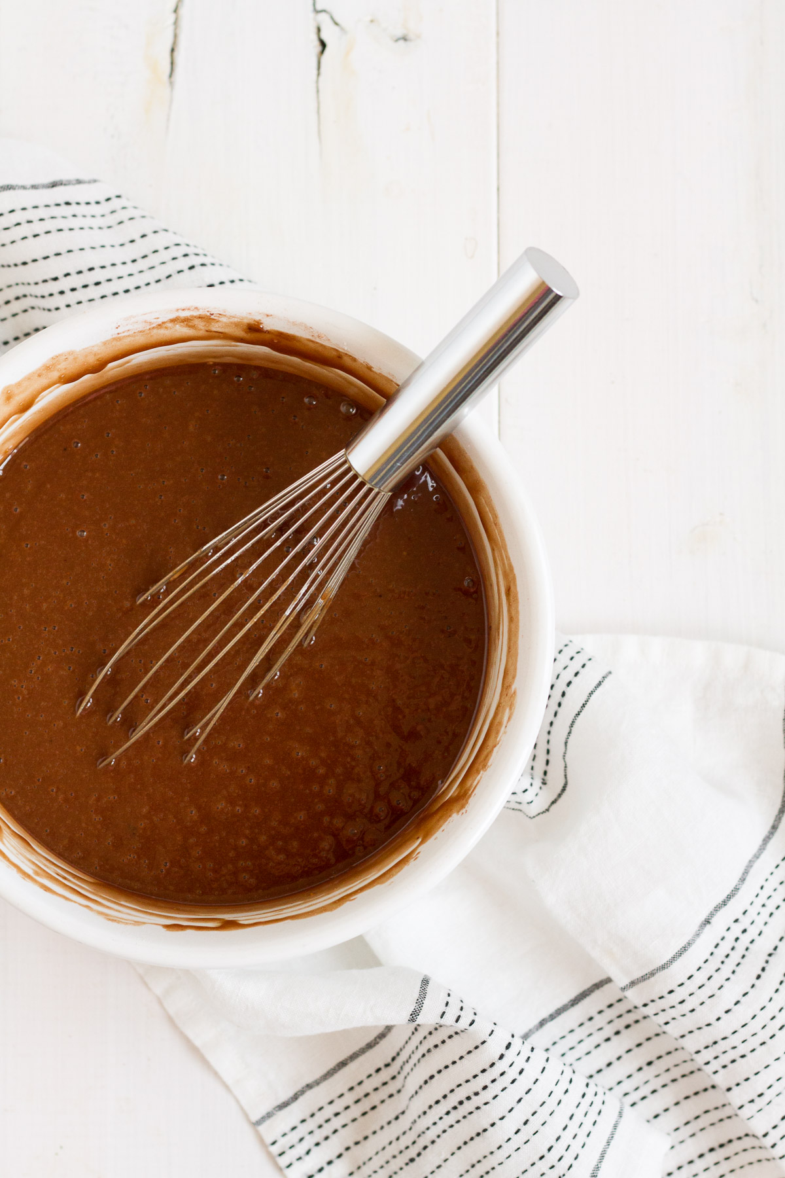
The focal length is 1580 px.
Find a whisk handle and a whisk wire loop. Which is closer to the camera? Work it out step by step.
Whisk handle: pixel (462, 369), depth: about 50.1 cm
Whisk wire loop: pixel (290, 583), depth: about 57.5 cm
Compare the depths: 50.1 < 57.5
Closer to the camera: whisk handle
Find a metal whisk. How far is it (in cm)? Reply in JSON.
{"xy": [331, 509], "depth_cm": 56.3}
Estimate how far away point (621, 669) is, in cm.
64.6
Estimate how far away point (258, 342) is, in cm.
56.2
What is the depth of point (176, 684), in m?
0.566
